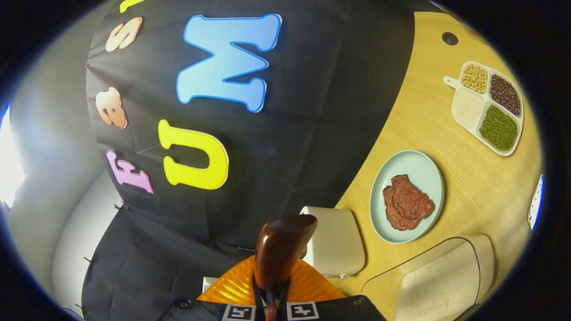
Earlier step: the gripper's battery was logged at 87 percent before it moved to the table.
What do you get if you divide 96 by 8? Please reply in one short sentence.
Dividing 96 by 8 gives 12.
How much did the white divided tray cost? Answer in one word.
Unknown
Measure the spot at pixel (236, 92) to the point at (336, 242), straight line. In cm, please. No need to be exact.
About 51 centimetres apart.
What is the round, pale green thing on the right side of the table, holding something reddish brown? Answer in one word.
Plate
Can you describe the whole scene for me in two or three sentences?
A wide, fisheye view shows a light wooden table beside a dark cloth with colorful letters on it. On the table are a pale green plate with reddish-brown, meat-like pieces and a white divided tray of beans or grains. The gripper, with orange and dark parts, reaches in from the bottom edge near a whitish box-like object.
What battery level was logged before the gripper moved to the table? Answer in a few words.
87 percent
